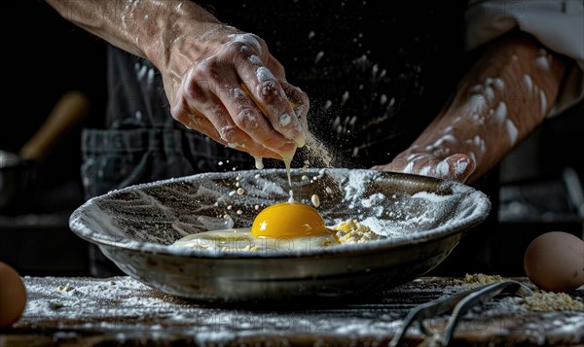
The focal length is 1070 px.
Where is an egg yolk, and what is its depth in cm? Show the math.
Location: (288, 222)
Edge pixels: (253, 223), (323, 221)
Size in pixels = √((323 - 253)² + (223 - 221)²) = 70 px
True size ≈ 4.2 cm
Depth = focal length · true size / size in pixels = 1070 · 4.2 / 70 = 64.2 cm
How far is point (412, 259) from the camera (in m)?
0.544
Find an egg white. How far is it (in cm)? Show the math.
Location: (275, 243)
Edge pixels: (170, 245), (377, 235)
Size in pixels = √((377 - 170)² + (245 - 235)²) = 207 px
True size ≈ 12.2 cm
Depth = focal length · true size / size in pixels = 1070 · 12.2 / 207 = 63.1 cm
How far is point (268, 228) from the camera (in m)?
0.636
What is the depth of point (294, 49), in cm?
79.2
